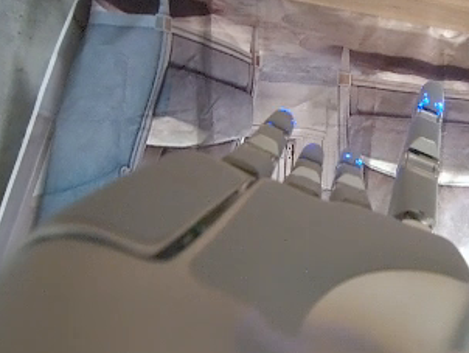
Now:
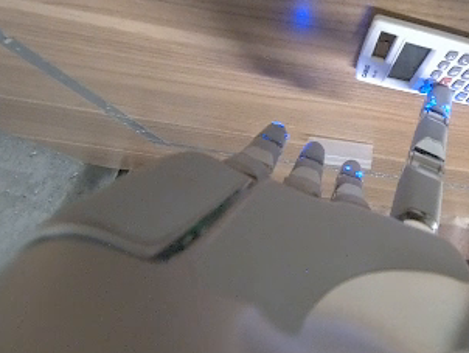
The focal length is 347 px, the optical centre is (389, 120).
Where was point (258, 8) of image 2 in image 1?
out of view
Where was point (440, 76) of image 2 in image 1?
out of view
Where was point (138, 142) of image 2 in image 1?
out of view
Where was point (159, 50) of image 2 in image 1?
out of view
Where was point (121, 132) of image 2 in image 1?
out of view
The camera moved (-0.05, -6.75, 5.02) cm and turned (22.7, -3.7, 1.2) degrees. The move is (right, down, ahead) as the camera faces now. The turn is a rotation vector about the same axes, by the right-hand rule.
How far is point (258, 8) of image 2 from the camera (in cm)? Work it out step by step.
In image 1: out of view, so can't triangulate
Estimated depth ~ 16.0 cm
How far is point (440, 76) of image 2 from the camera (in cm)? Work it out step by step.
In image 1: out of view, so can't triangulate
Estimated depth ~ 17.6 cm
